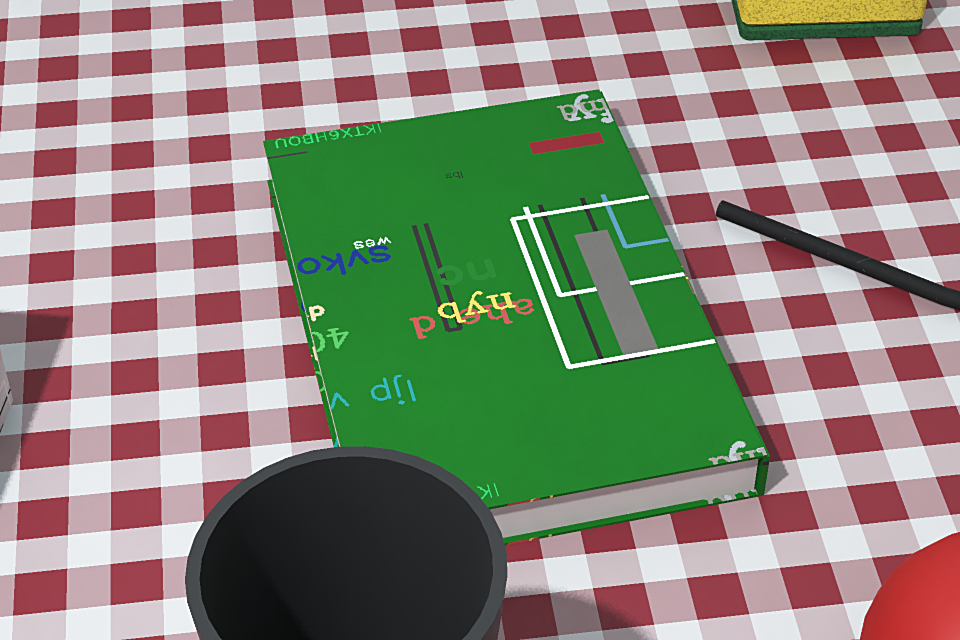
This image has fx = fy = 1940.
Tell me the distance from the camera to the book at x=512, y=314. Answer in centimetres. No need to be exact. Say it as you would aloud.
Fifty-nine centimetres.
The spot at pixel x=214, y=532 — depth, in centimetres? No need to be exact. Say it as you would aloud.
Forty-one centimetres.
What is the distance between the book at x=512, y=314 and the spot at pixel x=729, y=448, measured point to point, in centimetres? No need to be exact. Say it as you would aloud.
Eight centimetres.
